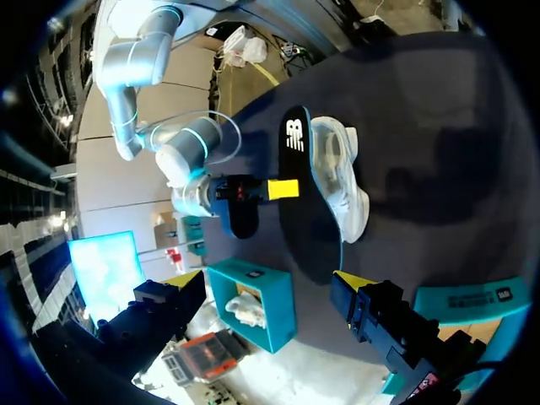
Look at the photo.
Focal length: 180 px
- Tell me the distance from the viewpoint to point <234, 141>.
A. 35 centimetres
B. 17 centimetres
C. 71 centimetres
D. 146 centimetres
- C. 71 centimetres
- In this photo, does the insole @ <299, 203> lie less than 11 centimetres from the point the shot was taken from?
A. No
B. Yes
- A. No
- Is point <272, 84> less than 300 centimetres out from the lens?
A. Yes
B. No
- A. Yes
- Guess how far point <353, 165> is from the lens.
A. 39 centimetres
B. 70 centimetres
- A. 39 centimetres
